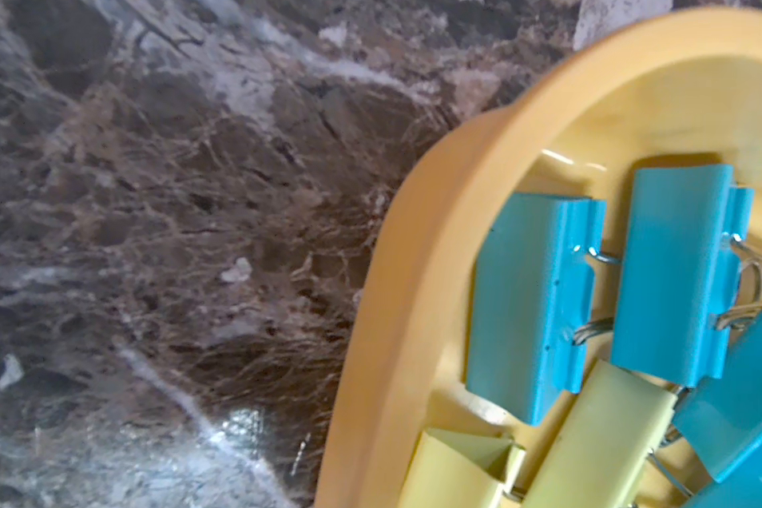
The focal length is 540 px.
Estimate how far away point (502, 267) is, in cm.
13.1
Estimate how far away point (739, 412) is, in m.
0.151
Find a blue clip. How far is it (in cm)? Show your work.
Pixel: (532, 292)
Endpoints: (516, 417), (546, 195)
Apparent size = √((546 − 516)² + (417 − 195)²) = 224 px
Physical size ≈ 5.0 cm
Distance = focal length × physical size / apparent size = 540 × 5.0 / 224 = 12.1 cm
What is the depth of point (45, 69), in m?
0.100
